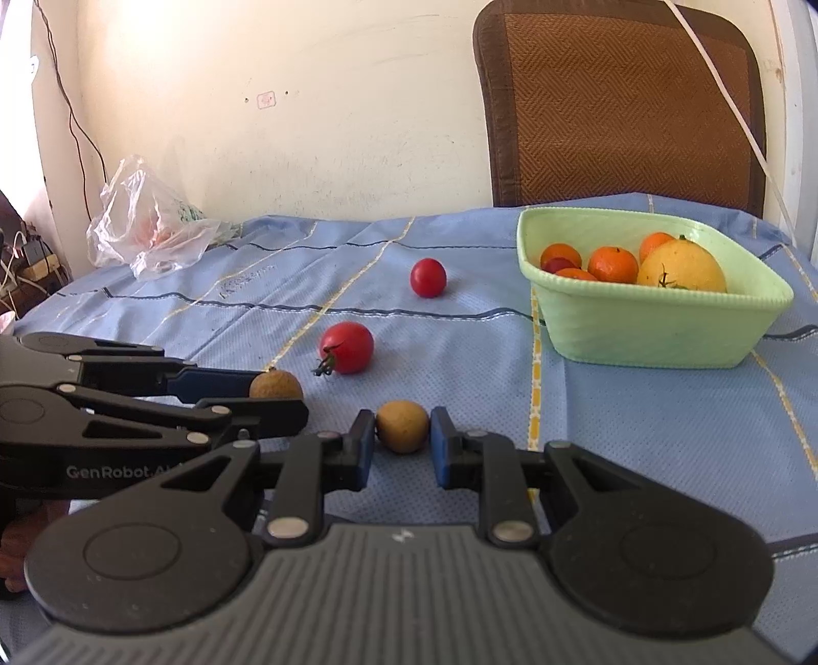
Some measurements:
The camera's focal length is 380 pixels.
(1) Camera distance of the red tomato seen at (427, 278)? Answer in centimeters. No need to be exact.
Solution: 28 centimeters.
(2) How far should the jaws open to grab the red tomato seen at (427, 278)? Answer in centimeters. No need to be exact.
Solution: 3 centimeters.
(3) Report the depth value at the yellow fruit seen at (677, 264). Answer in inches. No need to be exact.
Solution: 7 inches.
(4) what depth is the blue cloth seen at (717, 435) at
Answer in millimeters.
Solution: 129 millimeters.
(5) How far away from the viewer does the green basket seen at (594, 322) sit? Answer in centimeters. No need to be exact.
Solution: 17 centimeters.
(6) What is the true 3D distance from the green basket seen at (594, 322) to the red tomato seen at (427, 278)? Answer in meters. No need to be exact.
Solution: 0.14 meters.
